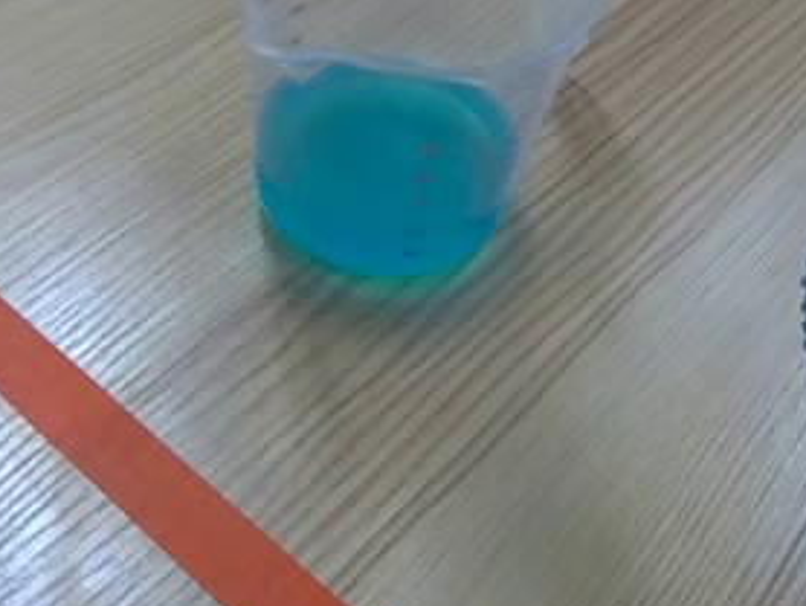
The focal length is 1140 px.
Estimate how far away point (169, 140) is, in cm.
36.4
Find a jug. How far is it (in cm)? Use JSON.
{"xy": [421, 7], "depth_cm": 34.5}
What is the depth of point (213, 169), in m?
0.36
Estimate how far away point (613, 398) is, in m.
0.30
